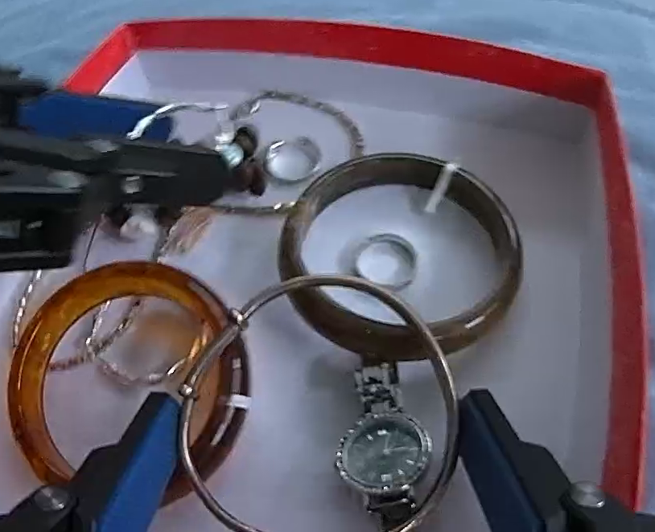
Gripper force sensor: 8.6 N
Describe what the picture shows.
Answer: A gripper reaches into a shallow white box with a red rim that holds bangles, rings, chains and a wristwatch, all on a blue cloth.
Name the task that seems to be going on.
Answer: Picking up jewellery from a box
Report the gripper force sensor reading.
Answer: The gripper force sensor reads 8.6 N.
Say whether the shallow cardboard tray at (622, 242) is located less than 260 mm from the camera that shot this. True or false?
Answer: True
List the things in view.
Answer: Bangles, rings, chains, a wristwatch, a red-rimmed box, a gripper, blue cloth
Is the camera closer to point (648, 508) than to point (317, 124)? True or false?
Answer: True
